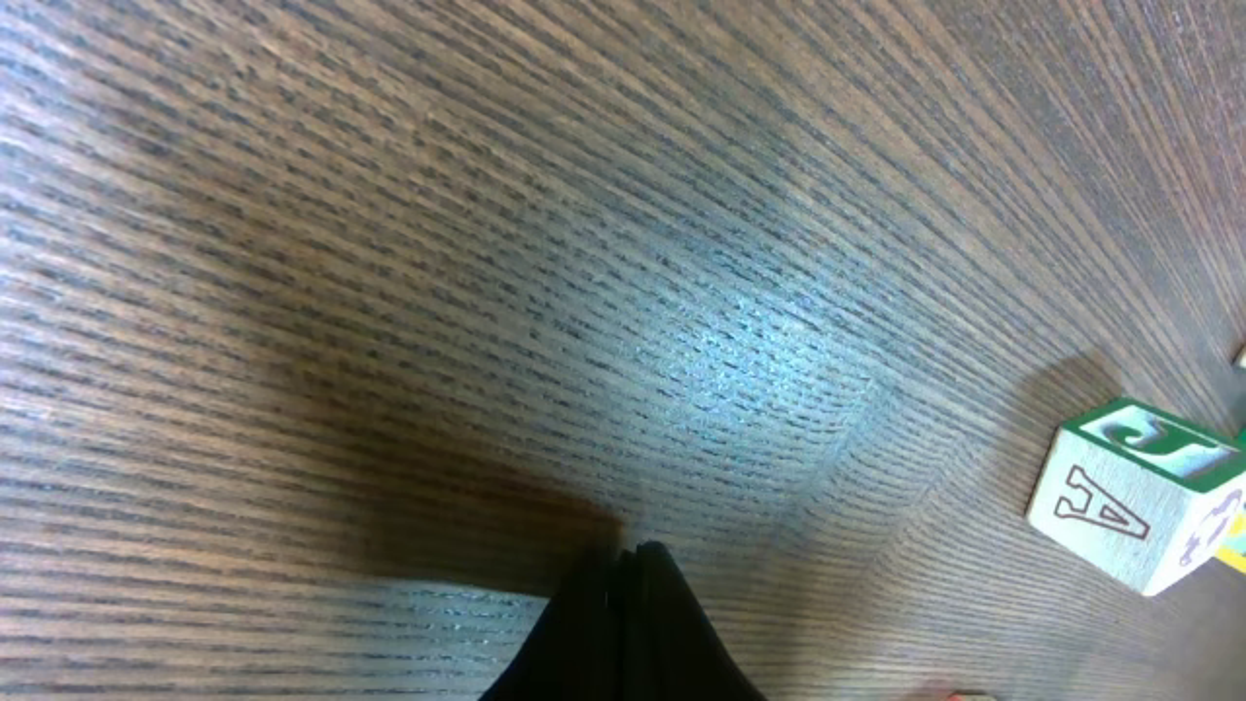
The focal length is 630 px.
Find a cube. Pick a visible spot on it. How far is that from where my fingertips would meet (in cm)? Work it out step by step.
Where the fingertips would meet: at (619, 575), depth ~ 9.5 cm
Cube: at (1136, 503), depth ~ 14.0 cm
Forward = object depth - fingertip depth = 14.0 - 9.5 = 4.5 cm
Right of the fingertips ~ 11.5 cm
Down from the fingertips ~ 0.0 cm
Straight-line distance = sqrt(forward**2 + right**2 + down**2) = sqrt(4.5**2 + 11.5**2 + 0.0**2) = 12.3 cm
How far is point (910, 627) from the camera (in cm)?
16.3
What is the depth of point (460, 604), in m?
0.088
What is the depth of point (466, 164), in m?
0.064
